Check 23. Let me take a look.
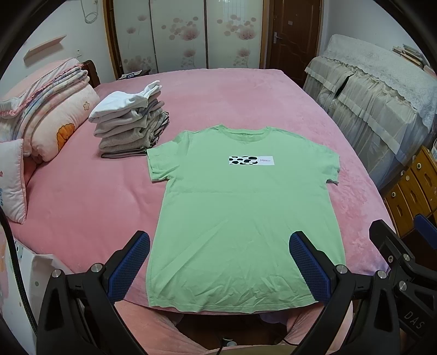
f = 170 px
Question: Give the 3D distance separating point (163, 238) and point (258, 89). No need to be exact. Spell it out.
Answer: ninety-seven centimetres

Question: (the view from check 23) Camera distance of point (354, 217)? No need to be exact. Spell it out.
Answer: thirty-six centimetres

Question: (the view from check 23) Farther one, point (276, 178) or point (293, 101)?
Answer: point (293, 101)

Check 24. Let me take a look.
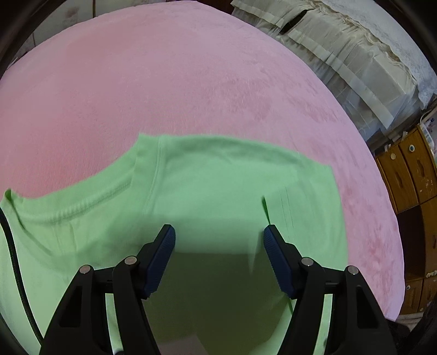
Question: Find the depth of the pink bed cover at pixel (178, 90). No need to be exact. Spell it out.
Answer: sixteen centimetres

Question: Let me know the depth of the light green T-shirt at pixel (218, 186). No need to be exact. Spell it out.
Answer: twelve centimetres

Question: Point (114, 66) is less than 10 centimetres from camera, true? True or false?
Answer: false

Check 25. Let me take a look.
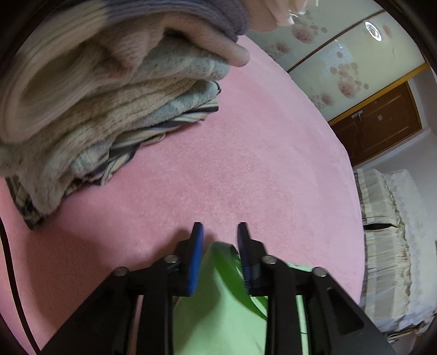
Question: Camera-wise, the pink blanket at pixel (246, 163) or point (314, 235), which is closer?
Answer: the pink blanket at pixel (246, 163)

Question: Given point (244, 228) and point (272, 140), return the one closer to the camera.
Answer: point (244, 228)

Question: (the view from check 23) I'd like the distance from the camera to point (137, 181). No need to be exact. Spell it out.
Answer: forty-seven centimetres

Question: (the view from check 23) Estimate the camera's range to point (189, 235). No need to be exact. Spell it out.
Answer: thirty-six centimetres

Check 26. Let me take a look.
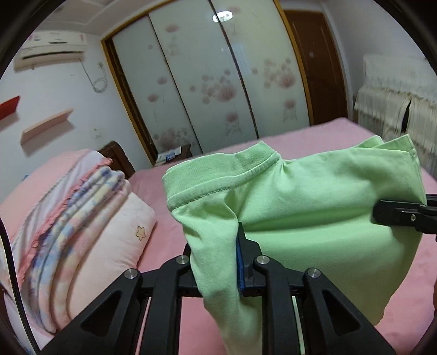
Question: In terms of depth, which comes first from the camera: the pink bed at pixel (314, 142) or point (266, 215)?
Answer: point (266, 215)

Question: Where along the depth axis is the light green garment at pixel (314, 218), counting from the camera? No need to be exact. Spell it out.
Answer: ten centimetres

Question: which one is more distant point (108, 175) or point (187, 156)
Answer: point (187, 156)

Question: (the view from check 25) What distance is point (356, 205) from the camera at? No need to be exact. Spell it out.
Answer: fifty-seven centimetres

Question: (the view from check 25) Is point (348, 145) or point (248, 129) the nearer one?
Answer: point (248, 129)

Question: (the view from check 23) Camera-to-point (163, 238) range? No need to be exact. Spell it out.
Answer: thirty-six centimetres

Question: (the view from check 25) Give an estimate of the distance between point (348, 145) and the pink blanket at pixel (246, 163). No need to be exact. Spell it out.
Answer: two hundred seventy-four centimetres

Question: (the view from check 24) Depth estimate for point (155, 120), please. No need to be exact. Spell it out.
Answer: fourteen centimetres

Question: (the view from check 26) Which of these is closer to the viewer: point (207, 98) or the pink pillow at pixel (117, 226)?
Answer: the pink pillow at pixel (117, 226)

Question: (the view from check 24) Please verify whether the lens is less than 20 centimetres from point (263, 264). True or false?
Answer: true

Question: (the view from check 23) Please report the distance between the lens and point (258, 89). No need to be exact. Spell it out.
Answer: eighty-nine centimetres

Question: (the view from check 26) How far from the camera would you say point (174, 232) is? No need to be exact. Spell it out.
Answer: sixty-nine centimetres

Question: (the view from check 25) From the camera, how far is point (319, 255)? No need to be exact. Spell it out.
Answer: twenty-one centimetres

